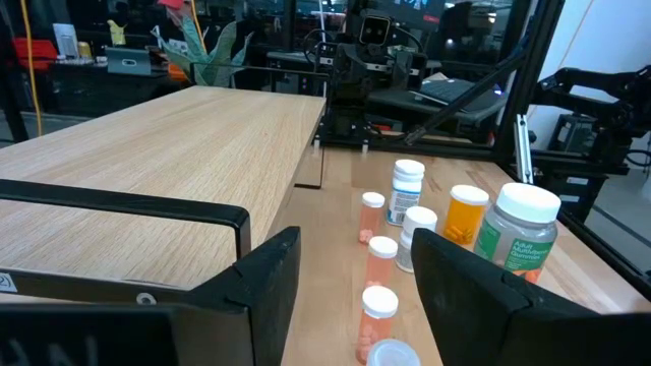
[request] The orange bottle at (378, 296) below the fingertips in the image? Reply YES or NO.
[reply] YES
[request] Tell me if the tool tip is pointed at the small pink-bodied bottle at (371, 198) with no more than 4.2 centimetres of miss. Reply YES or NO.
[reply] NO
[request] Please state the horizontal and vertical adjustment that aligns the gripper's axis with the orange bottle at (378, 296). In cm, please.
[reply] 2.8 centimetres right; 10.7 centimetres down
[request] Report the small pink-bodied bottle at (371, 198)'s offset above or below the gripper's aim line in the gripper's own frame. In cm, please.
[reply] 9.4 centimetres down
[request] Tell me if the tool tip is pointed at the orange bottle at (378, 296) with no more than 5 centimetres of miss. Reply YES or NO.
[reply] NO
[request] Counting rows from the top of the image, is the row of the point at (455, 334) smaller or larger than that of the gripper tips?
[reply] Larger
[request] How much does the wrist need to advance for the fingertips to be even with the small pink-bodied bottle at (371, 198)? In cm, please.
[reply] Roughly 27.5 centimetres
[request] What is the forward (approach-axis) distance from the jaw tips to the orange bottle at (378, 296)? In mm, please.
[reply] Roughly 110 millimetres
